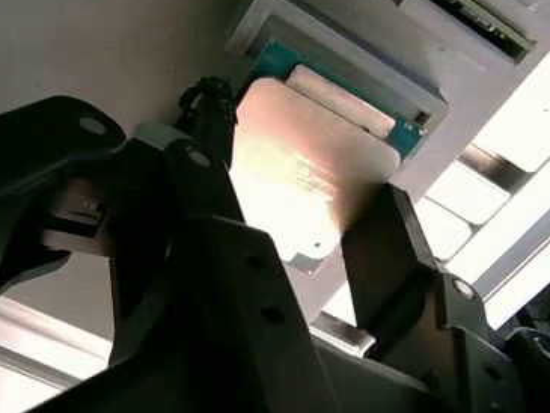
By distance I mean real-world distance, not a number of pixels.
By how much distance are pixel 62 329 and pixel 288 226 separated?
10.9 cm

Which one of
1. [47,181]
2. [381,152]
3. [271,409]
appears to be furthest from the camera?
[381,152]

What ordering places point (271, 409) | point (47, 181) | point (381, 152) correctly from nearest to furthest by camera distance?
1. point (271, 409)
2. point (47, 181)
3. point (381, 152)

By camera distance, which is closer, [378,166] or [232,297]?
[232,297]

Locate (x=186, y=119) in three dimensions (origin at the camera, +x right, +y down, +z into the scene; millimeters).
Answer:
(-21, -20, 138)

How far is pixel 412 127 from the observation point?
151 millimetres

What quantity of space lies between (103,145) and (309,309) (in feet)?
0.39

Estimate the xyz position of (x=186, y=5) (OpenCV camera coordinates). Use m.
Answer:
(-0.023, -0.051, 0.151)

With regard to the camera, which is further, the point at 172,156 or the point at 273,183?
the point at 273,183

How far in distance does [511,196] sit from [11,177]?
15.5cm

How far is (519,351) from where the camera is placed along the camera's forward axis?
0.11 m

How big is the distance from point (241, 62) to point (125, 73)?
1.30 inches

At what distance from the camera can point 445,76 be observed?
0.529 ft

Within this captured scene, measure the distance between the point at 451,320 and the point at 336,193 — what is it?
0.177 feet

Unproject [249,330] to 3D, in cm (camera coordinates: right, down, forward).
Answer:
(-0.3, 1.6, 7.6)

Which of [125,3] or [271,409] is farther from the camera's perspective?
[125,3]

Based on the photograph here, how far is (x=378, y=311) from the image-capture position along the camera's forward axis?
0.14 m

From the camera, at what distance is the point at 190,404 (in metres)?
0.07

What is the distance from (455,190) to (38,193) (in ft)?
0.44

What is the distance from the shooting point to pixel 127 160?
111 mm

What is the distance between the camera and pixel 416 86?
0.15 metres

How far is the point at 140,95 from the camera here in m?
0.16

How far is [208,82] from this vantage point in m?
0.14
